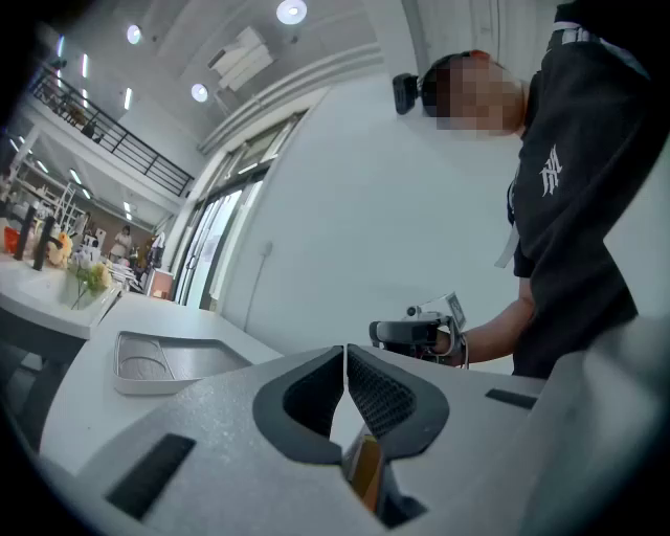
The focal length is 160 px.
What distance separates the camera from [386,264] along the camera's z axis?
662 millimetres

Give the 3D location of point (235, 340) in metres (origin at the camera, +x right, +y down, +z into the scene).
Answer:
(-0.429, 0.304, 0.549)

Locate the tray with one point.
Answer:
(157, 360)

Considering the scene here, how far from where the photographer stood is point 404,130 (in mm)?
895

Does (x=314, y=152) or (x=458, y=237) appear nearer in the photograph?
(x=458, y=237)

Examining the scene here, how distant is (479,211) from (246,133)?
5.25 metres

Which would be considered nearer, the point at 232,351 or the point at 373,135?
the point at 232,351

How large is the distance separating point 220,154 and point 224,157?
164mm

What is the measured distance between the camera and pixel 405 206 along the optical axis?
0.71 metres

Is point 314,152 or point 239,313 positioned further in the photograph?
point 314,152

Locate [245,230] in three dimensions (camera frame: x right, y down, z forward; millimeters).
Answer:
(-751, -290, 1145)

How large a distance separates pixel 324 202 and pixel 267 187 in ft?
2.33

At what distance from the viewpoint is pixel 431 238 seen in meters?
0.62

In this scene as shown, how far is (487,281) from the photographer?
1.588ft

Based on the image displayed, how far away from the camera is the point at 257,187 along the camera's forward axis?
78.12 inches

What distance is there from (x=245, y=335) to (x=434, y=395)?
0.83m

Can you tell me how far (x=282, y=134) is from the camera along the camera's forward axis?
250.4 cm

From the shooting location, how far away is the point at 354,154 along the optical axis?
97.5 centimetres
